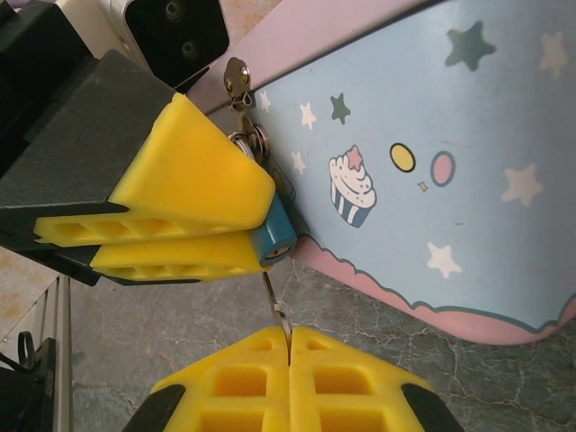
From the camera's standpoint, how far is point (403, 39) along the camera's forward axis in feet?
0.187

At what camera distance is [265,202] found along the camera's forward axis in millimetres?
100

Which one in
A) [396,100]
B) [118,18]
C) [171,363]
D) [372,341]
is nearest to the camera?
[396,100]

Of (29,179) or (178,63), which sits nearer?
(29,179)

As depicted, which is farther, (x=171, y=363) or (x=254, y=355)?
(x=171, y=363)

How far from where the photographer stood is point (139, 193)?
0.280 ft

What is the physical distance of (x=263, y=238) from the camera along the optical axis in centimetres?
10.3

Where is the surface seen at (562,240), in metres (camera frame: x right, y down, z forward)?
(0.043, 0.004, 0.056)

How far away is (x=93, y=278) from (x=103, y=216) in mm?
76

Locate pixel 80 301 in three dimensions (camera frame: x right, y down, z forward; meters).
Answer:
(-0.297, 0.125, 0.491)

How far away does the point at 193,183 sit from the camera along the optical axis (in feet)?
0.300

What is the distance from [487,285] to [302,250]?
6.2 centimetres

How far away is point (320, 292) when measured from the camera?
225mm

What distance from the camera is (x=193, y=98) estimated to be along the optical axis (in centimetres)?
15.8

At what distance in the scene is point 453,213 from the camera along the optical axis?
60 mm

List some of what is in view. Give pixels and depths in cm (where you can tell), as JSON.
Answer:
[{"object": "thin silvery key", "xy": [274, 301]}, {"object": "light-blue cartoon-print tin", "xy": [432, 162], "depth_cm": 6.0}, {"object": "little padlock", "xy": [275, 236], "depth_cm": 10.1}]

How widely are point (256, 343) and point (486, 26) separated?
0.242 ft

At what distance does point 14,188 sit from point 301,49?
0.079 meters
